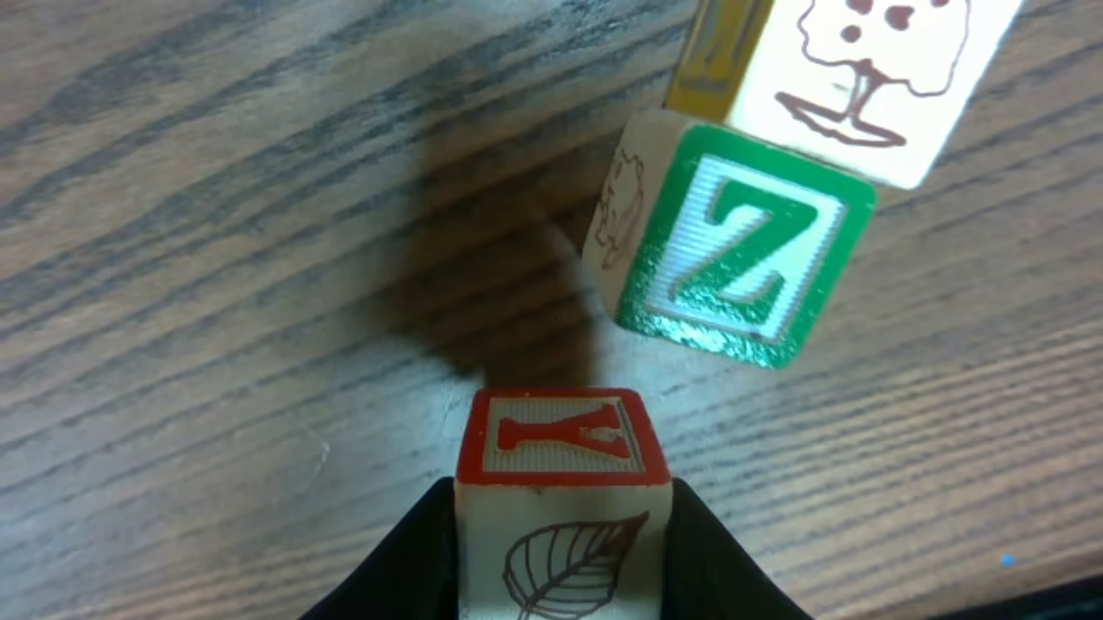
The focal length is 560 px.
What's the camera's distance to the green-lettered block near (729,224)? approximately 3.0 inches
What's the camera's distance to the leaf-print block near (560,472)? approximately 3.2 inches
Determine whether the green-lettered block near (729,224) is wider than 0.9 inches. yes
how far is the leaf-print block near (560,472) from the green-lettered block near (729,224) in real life approximately 1.7 inches
